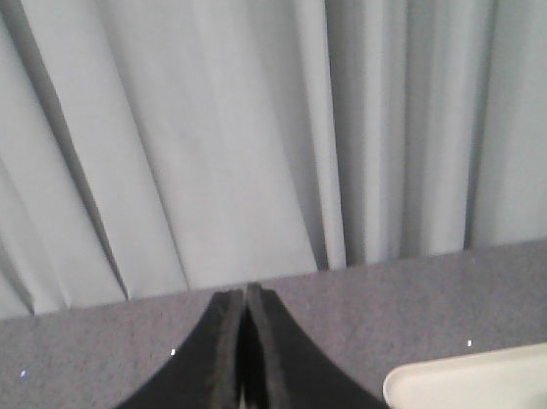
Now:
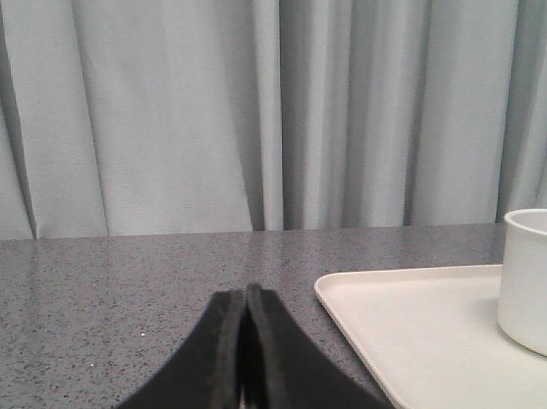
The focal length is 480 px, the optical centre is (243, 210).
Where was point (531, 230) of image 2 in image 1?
out of view
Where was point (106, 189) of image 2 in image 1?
[180, 251]
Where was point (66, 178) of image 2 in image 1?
[145, 252]
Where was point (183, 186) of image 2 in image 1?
[249, 242]
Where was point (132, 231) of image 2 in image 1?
[208, 282]
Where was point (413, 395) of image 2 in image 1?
out of view
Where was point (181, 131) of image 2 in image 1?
[242, 197]
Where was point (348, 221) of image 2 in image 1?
[408, 242]
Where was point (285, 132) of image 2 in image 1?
[341, 175]
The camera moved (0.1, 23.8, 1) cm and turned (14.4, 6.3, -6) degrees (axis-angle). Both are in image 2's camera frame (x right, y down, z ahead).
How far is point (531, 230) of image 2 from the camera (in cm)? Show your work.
Match in image 1: out of view, so can't triangulate
Estimated depth ≈ 31.8 cm
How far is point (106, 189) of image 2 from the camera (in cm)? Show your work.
Match in image 1: (180, 251)
Lens distortion: small
Corrected for the turn = (180, 251) rotated by (-14.4, -6.3, 6) degrees = (109, 370)
Disparity in y = 370 - 189 = 181 px
Pixels from centre = 370 - 210 = 160 px
Depth = (focal length * move down - pixels from centre * move ahead) / disparity = (480 * 23.8 - 160 * 1) / 181 = (11424 - 160) / 181 = 11264 / 181 = 62.2 cm
